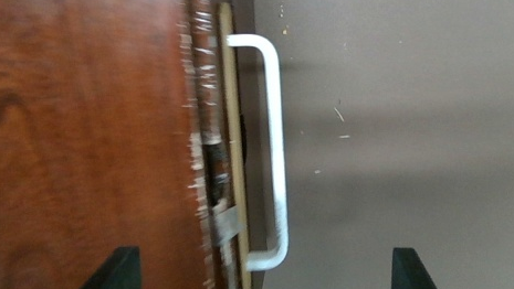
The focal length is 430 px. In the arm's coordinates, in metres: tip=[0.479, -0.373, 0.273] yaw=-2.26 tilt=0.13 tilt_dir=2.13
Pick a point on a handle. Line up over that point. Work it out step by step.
Handle: at (275, 151)
Going straight down, the gripper lands at: (294, 101)
Gap right in the picture ≈ -0.008 m
Gap up in the picture ≈ -0.003 m
Picture right, in the arm's axes = (cos(yaw), sin(yaw)) = (cos(-2.26), sin(-2.26)) = (-0.636, -0.772)
Picture up, in the arm's axes = (-sin(yaw), cos(yaw)) = (0.772, -0.636)
Move = gap right × picture right + gap up × picture up = -0.008 × (-0.636, -0.772) + (-0.003) × (0.772, -0.636) = (0.003, 0.008) m
New position = tip + move = (0.479, -0.373) + (0.003, 0.008) = (0.482, -0.365) m
Distance to move = √(0.003² + 0.008²) = 0.009 m
Already lined up (within 0.02 m)? 0.009 < 0.02, so yes
